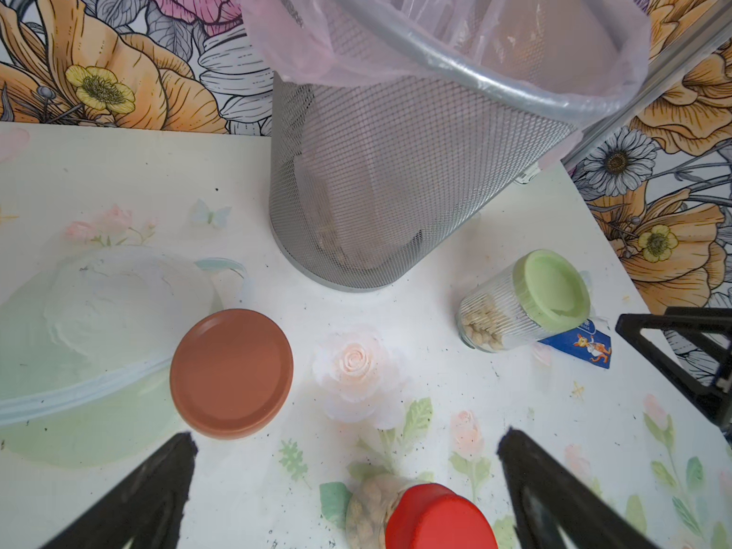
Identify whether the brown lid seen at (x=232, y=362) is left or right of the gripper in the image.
left
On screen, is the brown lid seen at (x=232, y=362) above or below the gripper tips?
above
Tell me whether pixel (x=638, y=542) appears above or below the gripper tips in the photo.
below
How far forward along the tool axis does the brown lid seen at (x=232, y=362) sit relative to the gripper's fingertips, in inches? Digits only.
4.2
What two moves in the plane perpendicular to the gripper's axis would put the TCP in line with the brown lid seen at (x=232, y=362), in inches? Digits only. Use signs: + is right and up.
(-3.3, -2.4)
